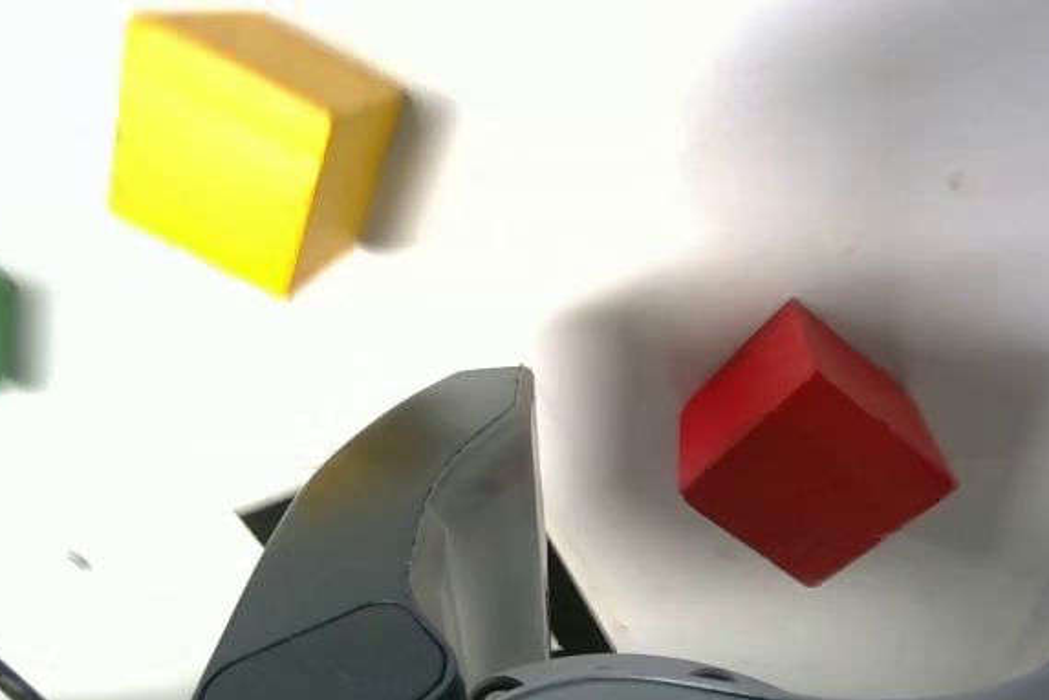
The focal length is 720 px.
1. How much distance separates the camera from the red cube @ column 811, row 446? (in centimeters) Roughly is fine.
14 cm.
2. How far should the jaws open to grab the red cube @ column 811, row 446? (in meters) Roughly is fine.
0.05 m.
